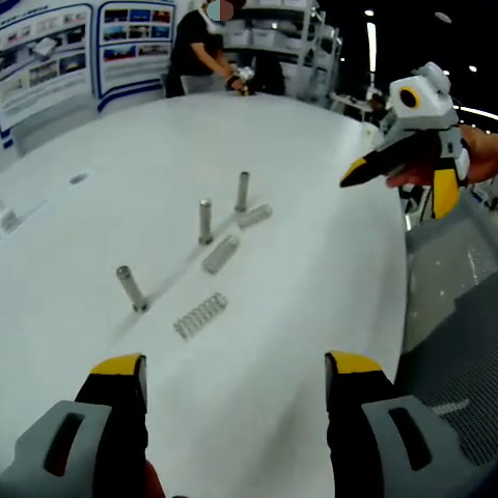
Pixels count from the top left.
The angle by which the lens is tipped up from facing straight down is 43°.
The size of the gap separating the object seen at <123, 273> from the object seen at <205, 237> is 3.7 in.
